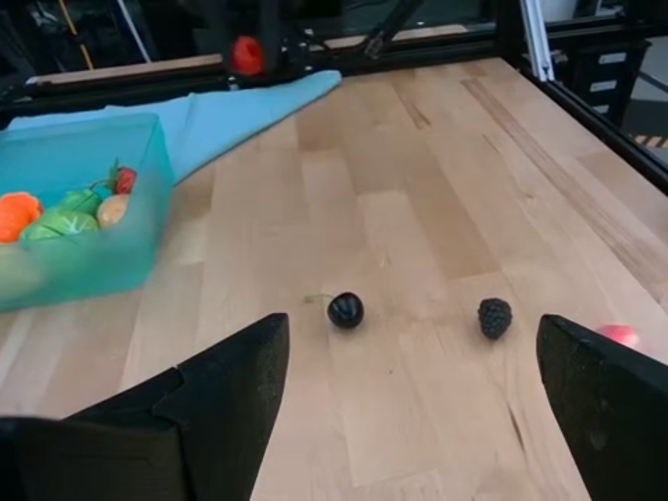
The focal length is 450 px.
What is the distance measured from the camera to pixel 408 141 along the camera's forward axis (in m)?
0.50

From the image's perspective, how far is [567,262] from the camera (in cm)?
33.8

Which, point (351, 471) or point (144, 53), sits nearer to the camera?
point (351, 471)

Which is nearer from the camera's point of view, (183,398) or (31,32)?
(183,398)

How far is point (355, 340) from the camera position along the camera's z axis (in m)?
0.31

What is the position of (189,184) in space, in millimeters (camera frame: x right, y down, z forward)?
(-147, -68, 480)

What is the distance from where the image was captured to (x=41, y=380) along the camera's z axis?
31.4 centimetres

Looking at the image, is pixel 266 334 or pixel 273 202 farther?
pixel 273 202

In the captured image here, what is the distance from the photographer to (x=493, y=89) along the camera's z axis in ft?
1.91

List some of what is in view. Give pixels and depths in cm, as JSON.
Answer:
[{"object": "dark berries", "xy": [345, 309], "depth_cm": 30.6}]

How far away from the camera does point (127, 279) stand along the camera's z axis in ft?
1.19

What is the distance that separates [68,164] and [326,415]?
0.39 metres

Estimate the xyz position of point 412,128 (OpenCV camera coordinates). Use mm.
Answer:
(93, -143, 524)

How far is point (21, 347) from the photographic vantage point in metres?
0.34

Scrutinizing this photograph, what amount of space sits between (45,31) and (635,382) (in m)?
2.46

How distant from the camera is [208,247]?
0.40 m

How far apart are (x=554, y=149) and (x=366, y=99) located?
9.86 inches

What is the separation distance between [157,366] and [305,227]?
16.4 centimetres
